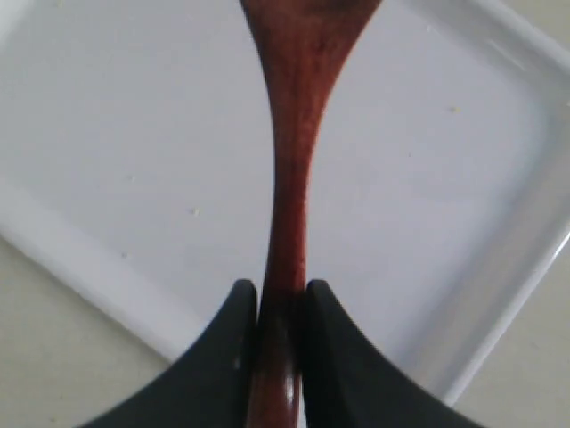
Question: What depth does the camera see the surface at (185, 283) at? In centimeters, please. Answer in JSON.
Answer: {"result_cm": 19.3}

Question: Depth reading at the surface at (148, 81)? In centimeters, please. Answer in JSON.
Answer: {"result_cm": 19.4}

Question: Less than 50 cm between the lens and the surface at (101, 109)? Answer in JSON.
Answer: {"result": true}

Question: How far does the surface at (446, 98) lie from the point of view of this shot? In centimeters, please. Answer in JSON.
Answer: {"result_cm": 19.3}

Question: Please compute the straight-line distance between the surface at (101, 109) and the surface at (148, 81). In centimeters, please. Answer in JSON.
Answer: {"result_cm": 2.4}

Question: What's the length of the vector from the surface at (128, 384) to the surface at (404, 212)? In centimeters, please. Answer in JSON.
Answer: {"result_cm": 14.3}

Question: what depth is the surface at (315, 241) at
In centimeters, please. Answer in JSON.
Answer: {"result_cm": 19.2}

Question: The surface at (128, 384): more than 9.1 cm from the lens or not? Answer in JSON.
Answer: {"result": true}

